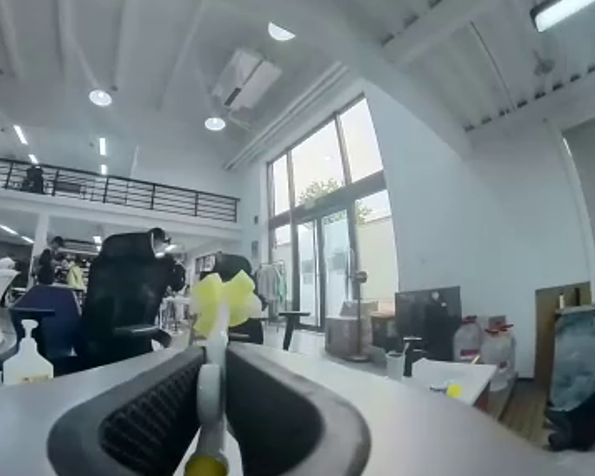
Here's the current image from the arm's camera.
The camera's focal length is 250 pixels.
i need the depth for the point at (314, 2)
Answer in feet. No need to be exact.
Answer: about 4 ft
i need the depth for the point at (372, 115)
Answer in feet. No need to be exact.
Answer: about 13 ft
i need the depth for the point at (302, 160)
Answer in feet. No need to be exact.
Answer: about 19 ft
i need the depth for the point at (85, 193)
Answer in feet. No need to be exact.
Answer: about 15 ft
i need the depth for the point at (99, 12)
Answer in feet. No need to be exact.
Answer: about 9 ft
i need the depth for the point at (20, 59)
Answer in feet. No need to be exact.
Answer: about 8 ft
